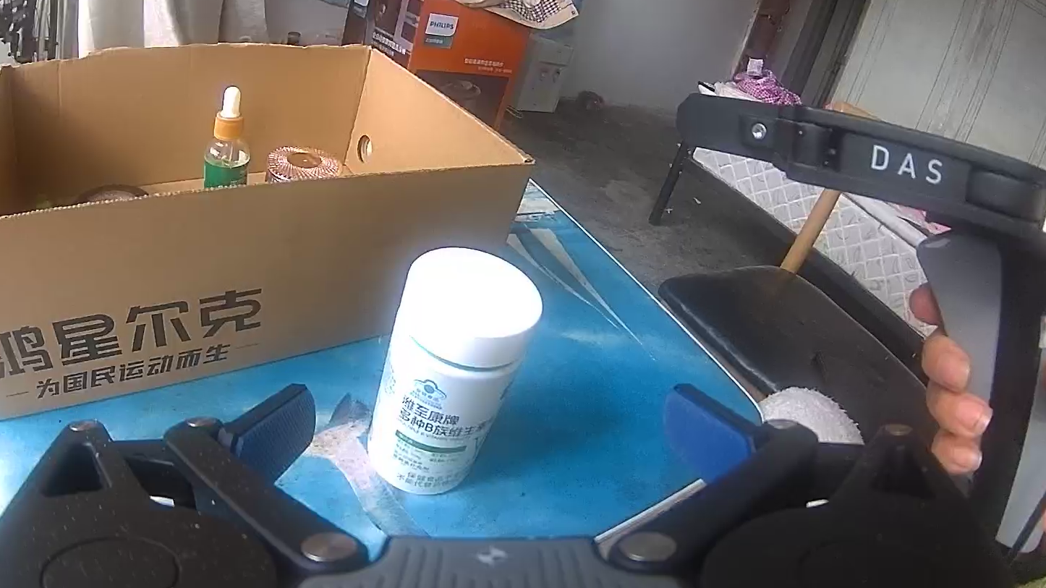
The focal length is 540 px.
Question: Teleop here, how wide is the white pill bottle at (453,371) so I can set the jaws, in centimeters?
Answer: Approximately 4.9 cm.

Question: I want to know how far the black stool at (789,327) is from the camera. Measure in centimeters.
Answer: 59.6 cm from the camera.

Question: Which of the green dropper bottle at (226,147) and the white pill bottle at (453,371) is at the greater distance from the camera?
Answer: the green dropper bottle

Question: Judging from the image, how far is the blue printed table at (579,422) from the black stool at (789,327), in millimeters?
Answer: That's roughly 427 mm.

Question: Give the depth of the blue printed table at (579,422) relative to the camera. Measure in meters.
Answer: About 0.313 m.

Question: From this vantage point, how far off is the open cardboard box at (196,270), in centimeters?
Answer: Roughly 20.7 cm from the viewpoint.

